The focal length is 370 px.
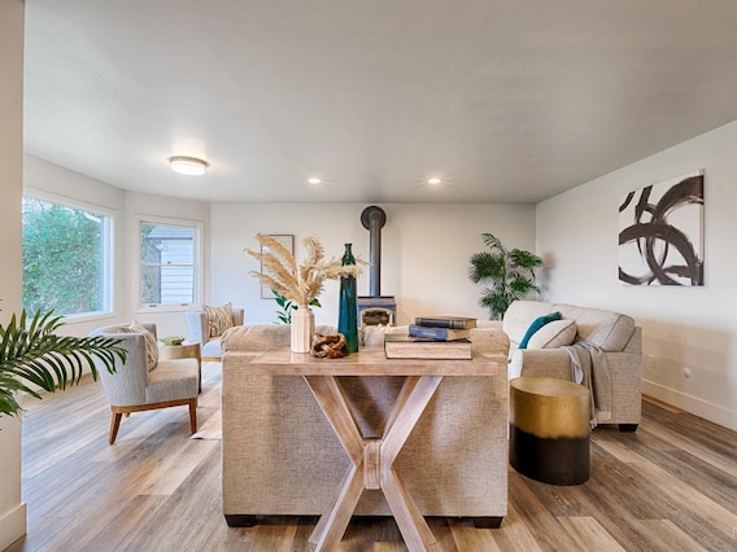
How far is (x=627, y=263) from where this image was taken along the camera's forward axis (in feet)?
12.4

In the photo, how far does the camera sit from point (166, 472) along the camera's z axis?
2.19m

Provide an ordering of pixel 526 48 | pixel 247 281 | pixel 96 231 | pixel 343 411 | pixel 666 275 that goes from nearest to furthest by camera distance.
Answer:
pixel 343 411 → pixel 526 48 → pixel 666 275 → pixel 96 231 → pixel 247 281

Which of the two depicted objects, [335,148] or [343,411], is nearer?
[343,411]

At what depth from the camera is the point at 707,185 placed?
3042 mm

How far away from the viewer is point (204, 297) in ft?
19.0

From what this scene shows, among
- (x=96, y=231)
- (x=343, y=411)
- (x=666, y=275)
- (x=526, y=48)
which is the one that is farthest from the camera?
(x=96, y=231)

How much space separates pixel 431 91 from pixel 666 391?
132 inches

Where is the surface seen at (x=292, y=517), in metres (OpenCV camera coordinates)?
(-0.37, 1.19, 1.81)

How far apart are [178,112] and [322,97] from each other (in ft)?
3.55

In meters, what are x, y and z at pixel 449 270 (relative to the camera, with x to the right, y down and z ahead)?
(1.27, -0.09, 5.81)

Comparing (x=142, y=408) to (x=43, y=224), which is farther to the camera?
(x=43, y=224)

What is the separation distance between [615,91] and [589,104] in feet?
0.60

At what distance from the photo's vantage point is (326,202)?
581cm

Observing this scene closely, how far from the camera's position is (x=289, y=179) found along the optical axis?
175 inches

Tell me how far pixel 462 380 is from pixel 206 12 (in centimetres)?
204

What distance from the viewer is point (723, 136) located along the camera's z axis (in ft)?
9.60

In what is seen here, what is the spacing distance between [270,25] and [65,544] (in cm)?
252

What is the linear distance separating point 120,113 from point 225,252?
335cm

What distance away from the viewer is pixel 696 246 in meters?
3.07

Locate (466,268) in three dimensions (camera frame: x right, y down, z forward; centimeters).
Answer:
(153, -11, 581)

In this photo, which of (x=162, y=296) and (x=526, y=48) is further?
(x=162, y=296)

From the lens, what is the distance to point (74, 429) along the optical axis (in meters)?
2.77
